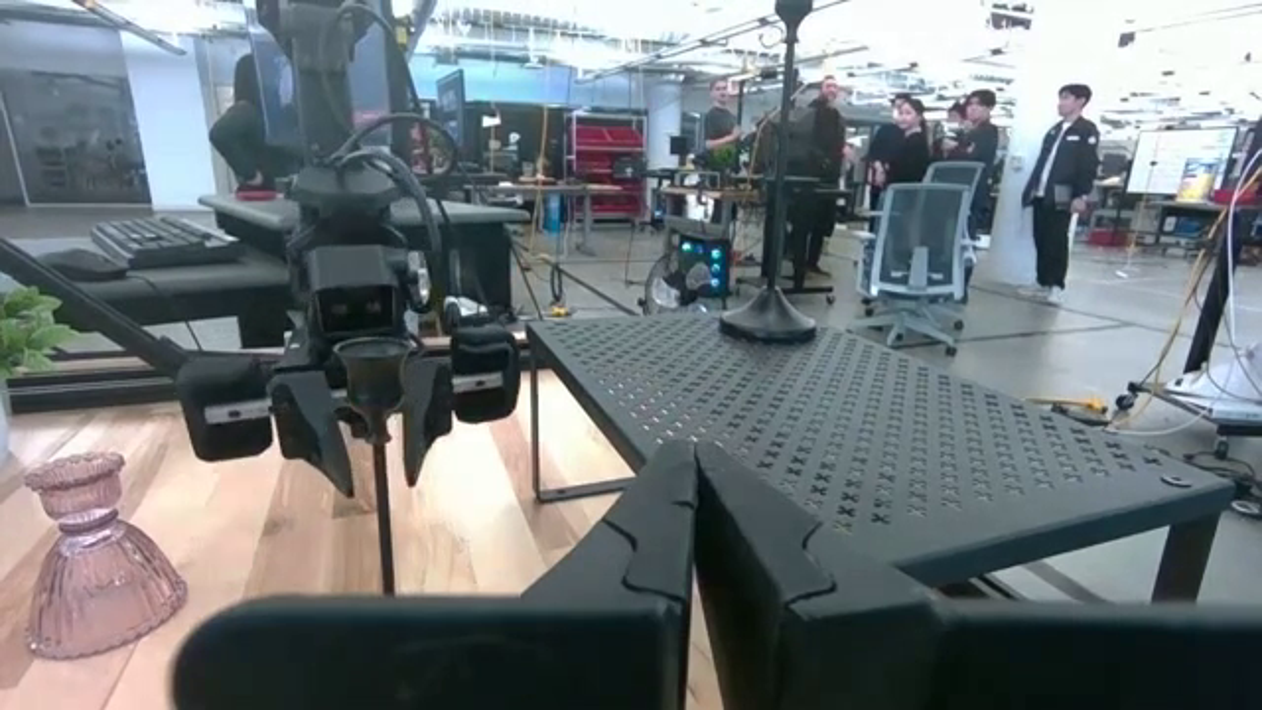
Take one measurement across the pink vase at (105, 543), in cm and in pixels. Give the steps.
True size ~ 10.0 cm
Edges: (105, 454), (107, 649)
Size in the image = sqrt((107 - 105)**2 + (649 - 454)**2) = 195 px
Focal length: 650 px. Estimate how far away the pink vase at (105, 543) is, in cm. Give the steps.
Distance from the camera = focal length * true size / size in the image = 650 * 10.0 / 195 = 33.3 cm
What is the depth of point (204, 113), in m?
4.230
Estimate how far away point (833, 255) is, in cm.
592.4
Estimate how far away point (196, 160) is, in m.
4.295
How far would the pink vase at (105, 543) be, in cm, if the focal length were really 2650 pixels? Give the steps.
Distance from the camera = focal length * true size / size in the image = 2650 * 10.0 / 195 = 135.9 cm
